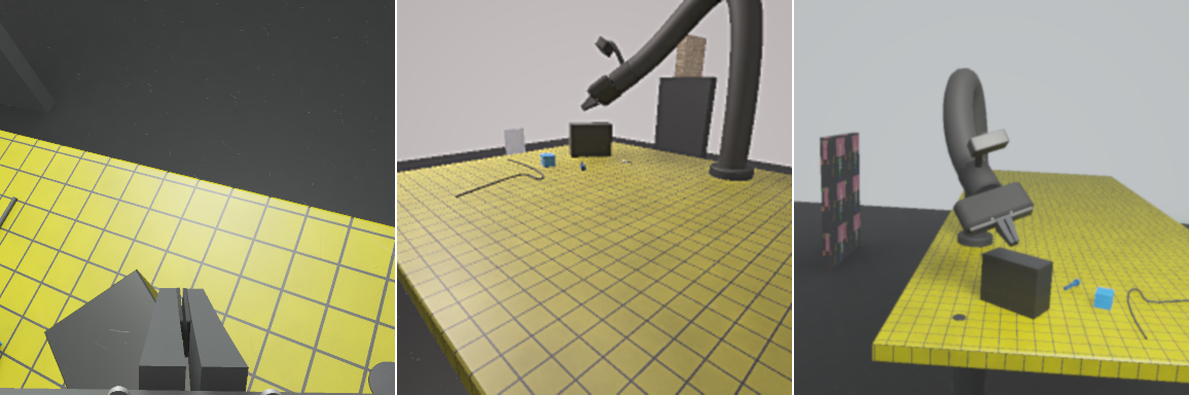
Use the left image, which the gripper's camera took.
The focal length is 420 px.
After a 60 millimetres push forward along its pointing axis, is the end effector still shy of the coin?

no

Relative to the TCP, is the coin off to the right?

yes

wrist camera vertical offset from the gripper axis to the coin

down 79 millimetres

